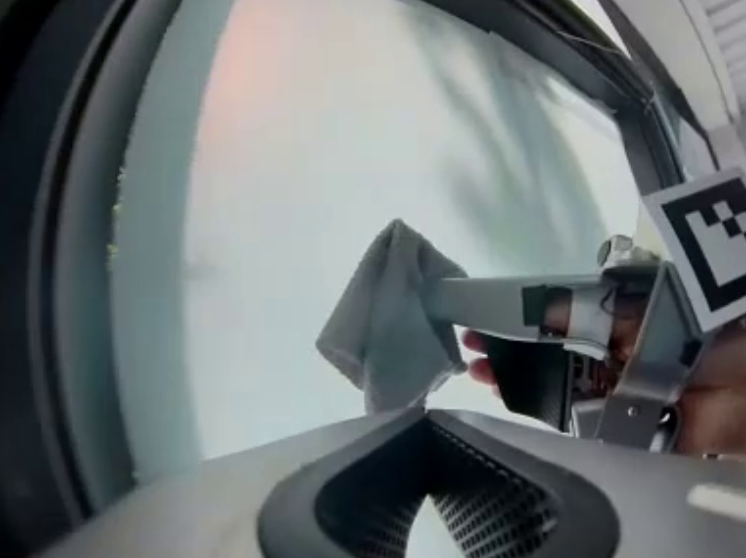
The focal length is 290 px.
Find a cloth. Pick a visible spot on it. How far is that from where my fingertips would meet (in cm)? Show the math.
Where the fingertips would meet: at (437, 399), depth ~ 11.0 cm
Cloth: at (380, 337), depth ~ 14.1 cm
Ahead = object depth - fingertip depth = 14.1 - 11.0 = 3.1 cm
Right of the fingertips ~ -2.6 cm
Down from the fingertips ~ -1.7 cm
Distance = sqrt(ahead**2 + right**2 + down**2) = sqrt(3.1**2 + (-2.6)**2 + (-1.7)**2) = 4.4 cm
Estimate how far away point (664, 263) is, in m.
0.095
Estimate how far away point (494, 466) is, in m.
0.068
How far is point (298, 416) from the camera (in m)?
0.167
